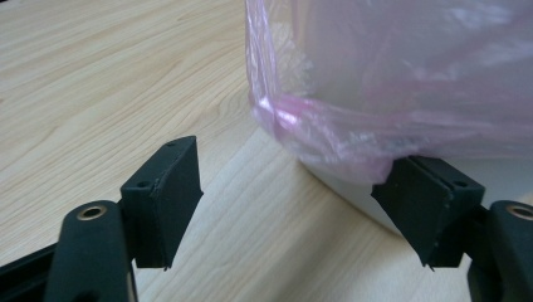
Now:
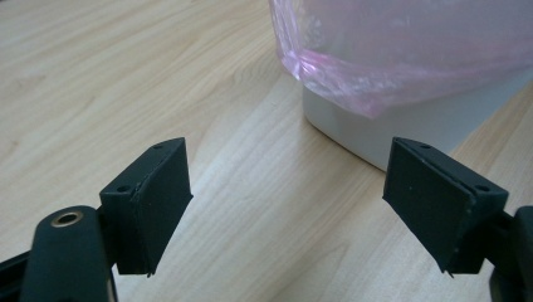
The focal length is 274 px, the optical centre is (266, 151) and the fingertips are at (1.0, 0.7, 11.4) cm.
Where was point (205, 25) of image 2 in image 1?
[191, 46]
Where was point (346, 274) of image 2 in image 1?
out of view
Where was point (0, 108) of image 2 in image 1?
out of view
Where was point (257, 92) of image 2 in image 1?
[244, 126]
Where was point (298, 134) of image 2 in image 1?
[291, 179]
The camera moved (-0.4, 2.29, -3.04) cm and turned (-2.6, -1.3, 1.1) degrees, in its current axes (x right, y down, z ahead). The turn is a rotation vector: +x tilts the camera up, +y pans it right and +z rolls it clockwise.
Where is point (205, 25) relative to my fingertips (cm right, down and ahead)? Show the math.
Same point in image 1: (191, 46)
Lens distortion: small
Without the rotation = (191, 46) rotated by (2.6, 1.3, -1.1) degrees = (194, 34)
Disparity in x = 194 − 205 = -11 px
Pixels from centre = 194 − 266 = -72 px
Depth = (focal length × move right − pixels from centre × move ahead) / disparity = (274 × (-0.4) − (-72) × (-3.04)) / (-11) = (-109.6 − 218.88) / (-11) = -328.48 / (-11) = 29.9 cm
Right of the camera = (x − centre x) × depth / focal length = (205 − 266) × 29.9 / 274 = -6.7 cm
Down from the camera = (y − centre y) × depth / focal length = (25 − 151) × 29.9 / 274 = -13.7 cm
From the fingertips = (right, down, depth) − fingertips = (-6.7, -13.7, 29.9) − (1.0, 0.7, 11.4) = (-7.7, -14.4, 18.5) cm
Between the fingers? no
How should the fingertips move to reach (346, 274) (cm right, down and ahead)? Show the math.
Same point in image 1: out of view, so can't triangulate
Depth ≈ 15.3 cm
Right of the camera = (x − centre x) × depth / focal length = (346 − 266) × 15.3 / 274 = 4.5 cm
Down from the camera = (y − centre y) × depth / focal length = (274 − 151) × 15.3 / 274 = 6.9 cm
From the fingertips = (right, down, depth) − fingertips = (4.5, 6.9, 15.3) − (1.0, 0.7, 11.4) = (3.5, 6.2, 3.9) cm
Between the fingers? no
